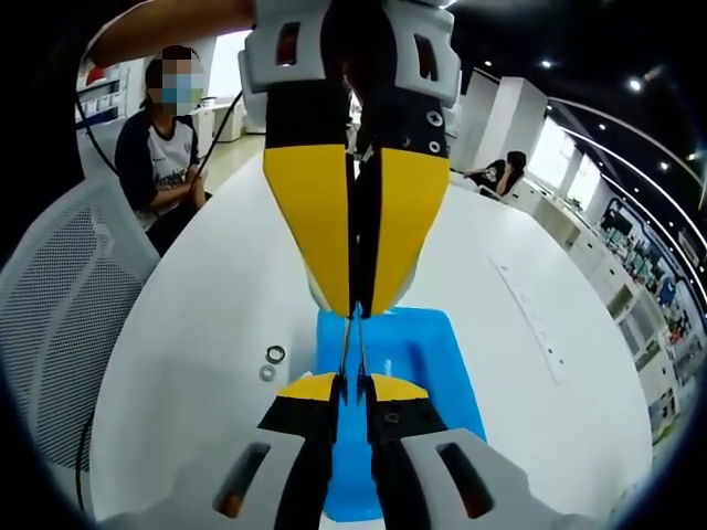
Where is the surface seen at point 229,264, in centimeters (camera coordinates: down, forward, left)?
(-0.7, 26.9, 16.2)

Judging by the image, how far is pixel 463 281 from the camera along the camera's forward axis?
348 mm

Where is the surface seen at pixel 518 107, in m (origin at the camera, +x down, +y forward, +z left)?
(-2.769, 2.508, -2.777)

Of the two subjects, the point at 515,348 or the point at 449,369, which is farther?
the point at 515,348

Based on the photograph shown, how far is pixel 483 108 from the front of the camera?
3179mm

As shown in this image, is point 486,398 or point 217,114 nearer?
point 486,398

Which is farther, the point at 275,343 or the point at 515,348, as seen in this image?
the point at 515,348

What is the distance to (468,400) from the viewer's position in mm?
149

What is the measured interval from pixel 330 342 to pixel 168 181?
811 mm

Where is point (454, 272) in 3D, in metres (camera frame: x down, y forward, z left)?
(0.004, 0.361, -0.162)

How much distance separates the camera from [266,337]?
0.210 meters

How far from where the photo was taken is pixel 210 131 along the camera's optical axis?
2.597 m

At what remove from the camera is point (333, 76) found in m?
0.050

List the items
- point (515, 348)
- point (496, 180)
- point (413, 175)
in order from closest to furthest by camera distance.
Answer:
point (413, 175) → point (515, 348) → point (496, 180)

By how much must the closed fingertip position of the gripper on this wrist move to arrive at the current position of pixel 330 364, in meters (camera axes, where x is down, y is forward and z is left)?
(0.025, 0.076, 0.027)

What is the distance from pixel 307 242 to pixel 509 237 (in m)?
0.670

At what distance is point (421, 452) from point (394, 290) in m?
0.049

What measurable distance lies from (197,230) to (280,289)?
7.41 inches

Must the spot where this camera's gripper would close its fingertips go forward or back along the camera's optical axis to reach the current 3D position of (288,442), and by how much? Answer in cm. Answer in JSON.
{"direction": "back", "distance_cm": 7.2}

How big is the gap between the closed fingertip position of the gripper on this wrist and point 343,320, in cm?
7.7

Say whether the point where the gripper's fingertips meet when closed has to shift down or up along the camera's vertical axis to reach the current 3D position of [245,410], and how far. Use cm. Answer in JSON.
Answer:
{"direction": "down", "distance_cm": 5.4}

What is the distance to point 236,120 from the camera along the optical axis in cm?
321.0

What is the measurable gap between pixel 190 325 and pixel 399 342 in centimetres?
22.0

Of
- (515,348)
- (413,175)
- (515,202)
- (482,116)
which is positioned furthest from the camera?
(482,116)

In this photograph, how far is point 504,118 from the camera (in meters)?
2.826

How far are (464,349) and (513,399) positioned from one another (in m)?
0.095

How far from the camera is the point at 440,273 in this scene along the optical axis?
0.350 meters
